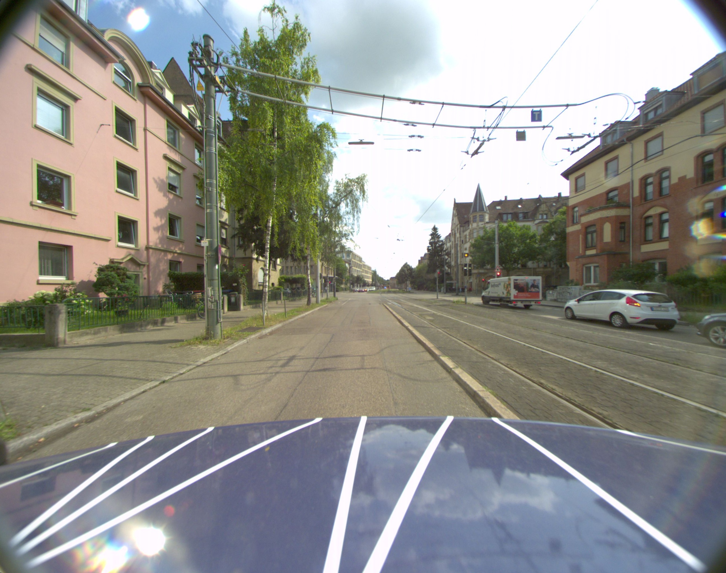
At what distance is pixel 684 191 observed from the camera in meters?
18.7

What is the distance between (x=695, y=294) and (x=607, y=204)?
13092 millimetres

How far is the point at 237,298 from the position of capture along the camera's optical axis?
15212 mm

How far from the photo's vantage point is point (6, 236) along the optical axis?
9.65 m

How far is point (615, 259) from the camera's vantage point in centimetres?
2257

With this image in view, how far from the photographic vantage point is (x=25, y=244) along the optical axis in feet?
33.4

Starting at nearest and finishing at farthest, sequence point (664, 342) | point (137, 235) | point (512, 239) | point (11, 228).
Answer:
1. point (664, 342)
2. point (11, 228)
3. point (137, 235)
4. point (512, 239)

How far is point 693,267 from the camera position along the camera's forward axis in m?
16.7

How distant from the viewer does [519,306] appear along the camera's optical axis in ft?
67.6

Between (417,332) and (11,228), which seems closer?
(417,332)

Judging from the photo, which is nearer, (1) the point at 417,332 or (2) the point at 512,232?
(1) the point at 417,332

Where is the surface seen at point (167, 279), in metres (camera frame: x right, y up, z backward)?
(-13.39, 0.66, -17.30)

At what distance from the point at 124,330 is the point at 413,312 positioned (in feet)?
41.4

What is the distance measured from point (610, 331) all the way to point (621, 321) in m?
0.58

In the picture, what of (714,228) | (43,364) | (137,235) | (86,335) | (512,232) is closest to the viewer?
(43,364)

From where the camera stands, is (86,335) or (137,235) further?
(137,235)

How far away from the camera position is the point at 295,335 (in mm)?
9299

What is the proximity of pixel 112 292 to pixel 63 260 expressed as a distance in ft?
12.5

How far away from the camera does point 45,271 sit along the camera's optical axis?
11291 mm

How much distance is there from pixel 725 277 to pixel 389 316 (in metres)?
18.6

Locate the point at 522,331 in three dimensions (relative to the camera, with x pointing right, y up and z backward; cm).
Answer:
(543, -145, -874)

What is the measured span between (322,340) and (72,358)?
583 cm

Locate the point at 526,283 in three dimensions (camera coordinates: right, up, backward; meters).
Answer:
(11.03, 0.40, -17.32)
